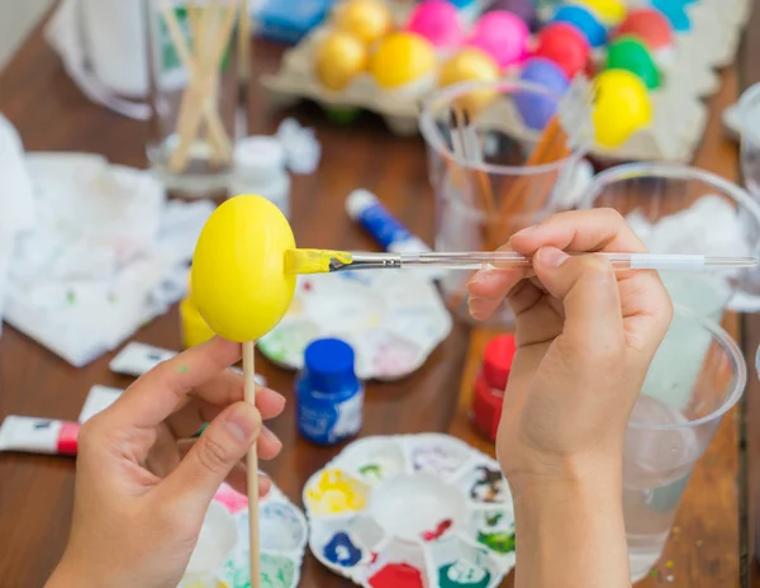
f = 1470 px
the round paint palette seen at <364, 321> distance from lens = 869 mm.
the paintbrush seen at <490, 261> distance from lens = 677 mm.
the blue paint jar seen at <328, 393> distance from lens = 774 mm.
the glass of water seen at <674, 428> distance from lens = 696 mm.
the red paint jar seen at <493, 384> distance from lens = 797 mm.
